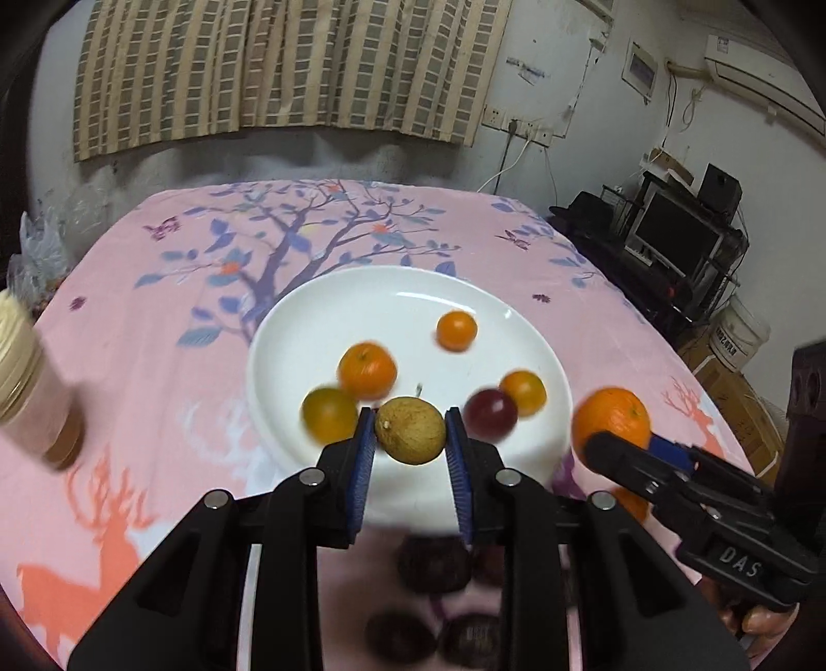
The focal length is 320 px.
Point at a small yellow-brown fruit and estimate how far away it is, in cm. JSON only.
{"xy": [411, 430], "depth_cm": 11.0}
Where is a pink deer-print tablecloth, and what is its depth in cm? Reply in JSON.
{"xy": [155, 320], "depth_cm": 24.3}
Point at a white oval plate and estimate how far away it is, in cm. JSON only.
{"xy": [310, 331], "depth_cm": 26.8}
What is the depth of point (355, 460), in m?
0.09
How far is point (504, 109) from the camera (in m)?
0.94
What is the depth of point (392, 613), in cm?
13.1
